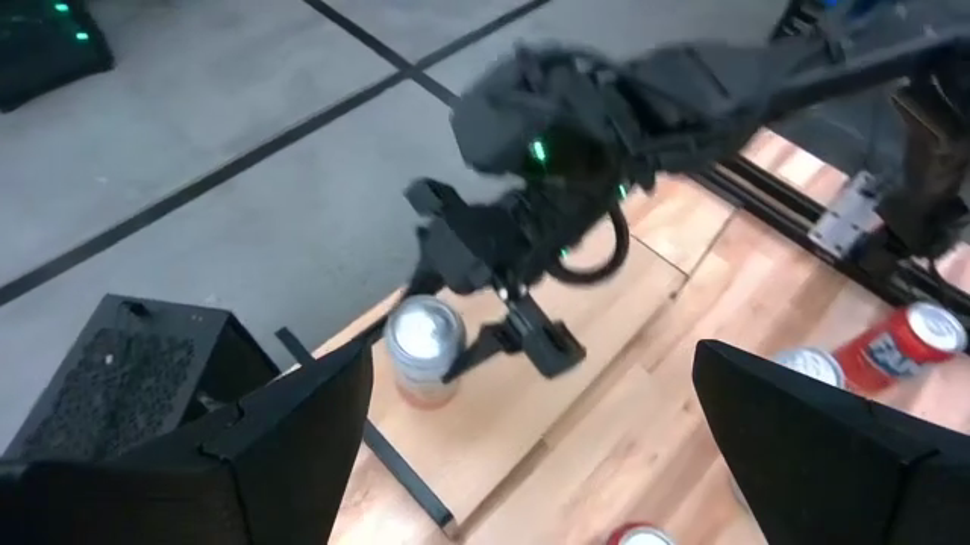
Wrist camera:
<question>Given the gripper's current pointing direction, how far ahead of the fingertips is the can at x=422, y=347, in millimeters? Number only.</question>
<answer>270</answer>
<question>Tell me if the can at x=422, y=347 is further right than the fingers.</question>
<answer>No.</answer>
